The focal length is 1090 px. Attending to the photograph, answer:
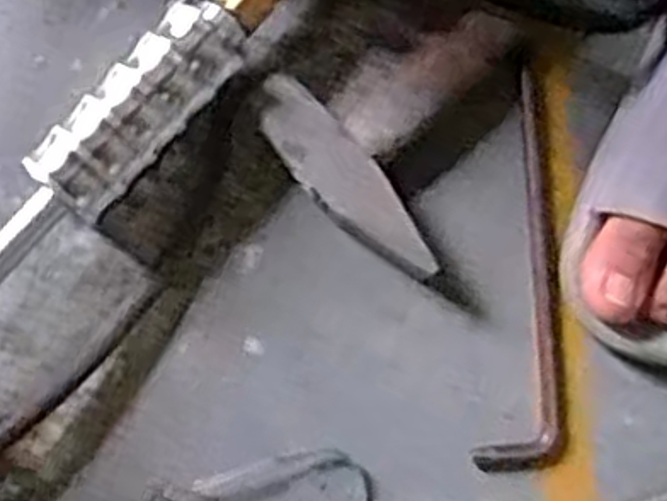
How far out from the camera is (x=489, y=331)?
50.4 centimetres

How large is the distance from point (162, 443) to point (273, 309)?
79 mm

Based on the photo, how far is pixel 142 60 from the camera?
0.493 metres

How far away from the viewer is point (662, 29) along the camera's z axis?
507 millimetres

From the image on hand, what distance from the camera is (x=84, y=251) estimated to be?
0.491m

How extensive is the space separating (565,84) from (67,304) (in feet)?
0.839

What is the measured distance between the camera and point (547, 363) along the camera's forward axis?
0.501 m

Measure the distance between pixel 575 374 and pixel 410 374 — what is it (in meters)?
0.074

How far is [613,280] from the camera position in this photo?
1.584ft

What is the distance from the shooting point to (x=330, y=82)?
0.517m

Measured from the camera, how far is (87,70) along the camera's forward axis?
498 mm

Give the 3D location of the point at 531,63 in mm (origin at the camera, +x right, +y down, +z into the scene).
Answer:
(94, -89, 522)

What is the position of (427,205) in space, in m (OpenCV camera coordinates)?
(0.044, -0.022, 0.518)

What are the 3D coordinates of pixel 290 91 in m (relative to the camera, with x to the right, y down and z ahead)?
(-0.020, -0.072, 0.490)

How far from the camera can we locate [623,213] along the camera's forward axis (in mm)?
479

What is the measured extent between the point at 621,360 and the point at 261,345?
0.166 metres

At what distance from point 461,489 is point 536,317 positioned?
0.083m

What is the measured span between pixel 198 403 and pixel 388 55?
185mm
